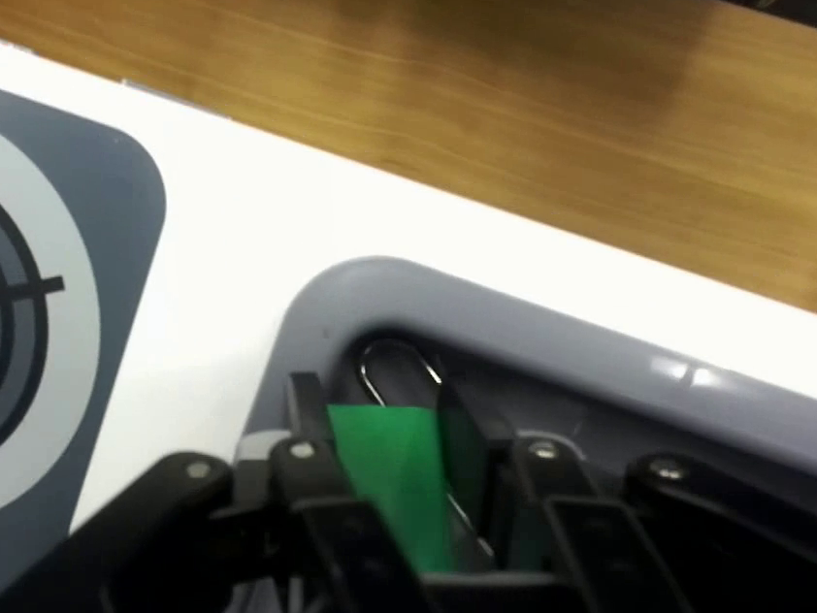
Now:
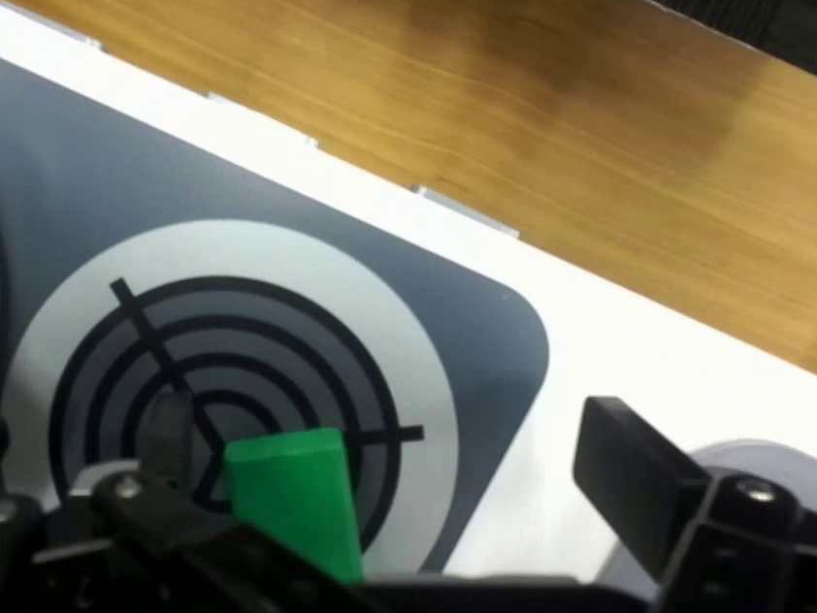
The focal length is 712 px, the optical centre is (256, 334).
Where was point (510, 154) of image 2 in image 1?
[454, 129]
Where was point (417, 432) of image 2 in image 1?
[58, 282]
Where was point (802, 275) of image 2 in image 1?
[785, 224]
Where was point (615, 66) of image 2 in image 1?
[552, 29]
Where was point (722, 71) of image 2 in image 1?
[666, 21]
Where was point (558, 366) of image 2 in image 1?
[176, 202]
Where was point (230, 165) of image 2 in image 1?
out of view
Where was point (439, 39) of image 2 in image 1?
[370, 24]
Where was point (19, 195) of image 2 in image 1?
out of view
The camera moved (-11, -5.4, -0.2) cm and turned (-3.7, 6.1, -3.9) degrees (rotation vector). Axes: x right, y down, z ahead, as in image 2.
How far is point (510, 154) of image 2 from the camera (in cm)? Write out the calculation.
Same point in image 1: (454, 129)
Lens distortion: small
With the camera's turn undone = (454, 129) rotated by (3.7, -6.1, 3.9) degrees = (392, 95)
Parallax in x = 392 - 510 = -118 px
Pixels from centre = 392 - 256 = 136 px
Depth = (focal length × move right - pixels from centre × move ahead) / parallax = (712 × (-11) - 136 × (-0.2)) / (-118) = (-7832 - (-27.2)) / (-118) = -7804.8 / (-118) = 66.1 cm
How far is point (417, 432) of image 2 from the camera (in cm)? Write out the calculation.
Same point in image 1: (58, 282)
Lens distortion: small
With the camera's turn undone = (58, 282) rotated by (3.7, -6.1, 3.9) degrees = (-22, 216)
Parallax in x = -22 - 417 = -439 px
Pixels from centre = -22 - 256 = -278 px
Depth = (focal length × move right - pixels from centre × move ahead) / parallax = (712 × (-11) - (-278) × (-0.2)) / (-439) = (-7832 - 55.6) / (-439) = -7887.6 / (-439) = 18.0 cm
